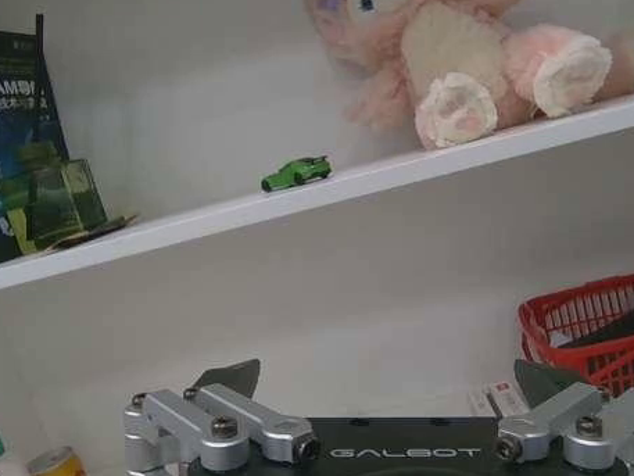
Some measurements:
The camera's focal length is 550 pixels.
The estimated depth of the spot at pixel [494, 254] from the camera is 69.7 centimetres.
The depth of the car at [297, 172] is 52.8 centimetres.
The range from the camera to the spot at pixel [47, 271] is 51.8 centimetres.
